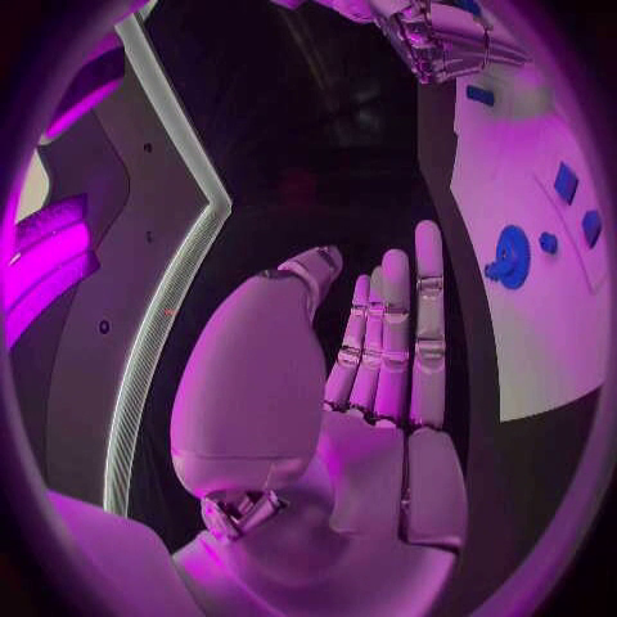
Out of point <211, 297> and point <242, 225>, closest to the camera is point <211, 297>.
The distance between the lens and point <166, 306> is 106.4 cm.
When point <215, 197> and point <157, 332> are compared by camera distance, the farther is point <215, 197>.
